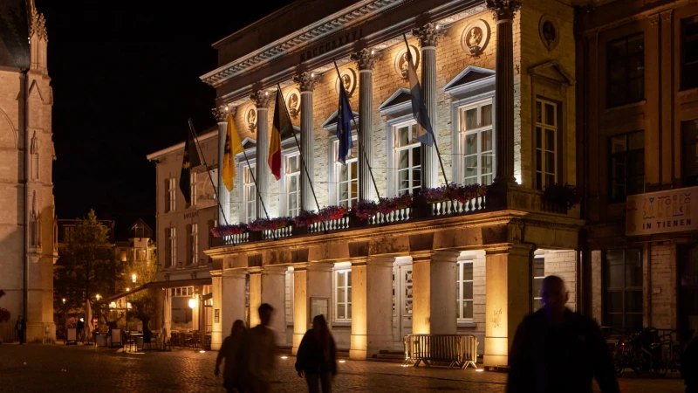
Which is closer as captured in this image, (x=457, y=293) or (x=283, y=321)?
(x=457, y=293)

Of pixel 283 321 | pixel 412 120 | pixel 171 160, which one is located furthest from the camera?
pixel 171 160

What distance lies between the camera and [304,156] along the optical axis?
3519 cm

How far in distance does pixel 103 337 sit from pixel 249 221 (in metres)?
9.64

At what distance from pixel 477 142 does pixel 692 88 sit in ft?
20.2

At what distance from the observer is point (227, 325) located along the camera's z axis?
127 ft

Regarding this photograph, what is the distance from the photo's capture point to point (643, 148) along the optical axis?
25.9m

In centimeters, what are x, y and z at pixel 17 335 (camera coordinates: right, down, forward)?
(-1799, 756, 5478)

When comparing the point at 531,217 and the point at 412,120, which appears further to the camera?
the point at 412,120

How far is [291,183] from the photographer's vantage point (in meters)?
37.5

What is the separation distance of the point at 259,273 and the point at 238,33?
961cm

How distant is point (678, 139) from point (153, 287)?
96.0 feet

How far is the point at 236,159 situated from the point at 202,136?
6.53 meters

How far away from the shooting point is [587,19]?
27562mm

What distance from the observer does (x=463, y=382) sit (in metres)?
22.1

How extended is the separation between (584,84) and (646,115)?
7.63 feet

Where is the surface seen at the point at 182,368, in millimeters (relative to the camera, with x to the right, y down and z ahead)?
(-4565, 4733, 27688)

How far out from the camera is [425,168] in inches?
1131

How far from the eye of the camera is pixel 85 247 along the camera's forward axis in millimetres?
72312

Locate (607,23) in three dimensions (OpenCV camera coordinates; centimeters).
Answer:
(686, -459, 2673)

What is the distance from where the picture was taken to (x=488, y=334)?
2611 centimetres

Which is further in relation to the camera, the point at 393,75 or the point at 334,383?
the point at 393,75

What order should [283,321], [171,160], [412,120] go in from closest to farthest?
[412,120]
[283,321]
[171,160]
